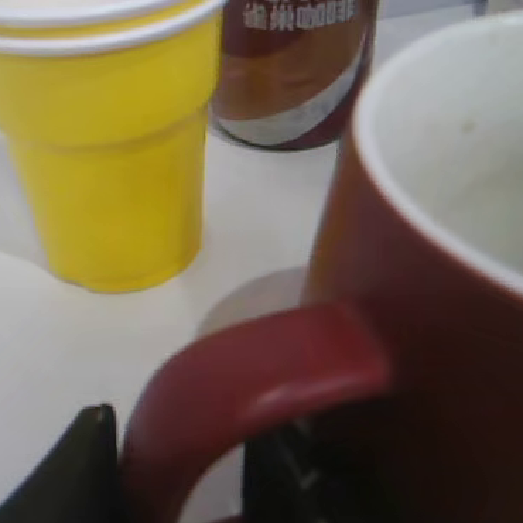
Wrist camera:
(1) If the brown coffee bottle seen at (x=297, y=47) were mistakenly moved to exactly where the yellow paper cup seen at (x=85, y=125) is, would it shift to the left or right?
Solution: left
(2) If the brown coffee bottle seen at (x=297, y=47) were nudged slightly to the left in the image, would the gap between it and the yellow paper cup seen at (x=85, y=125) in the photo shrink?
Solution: yes
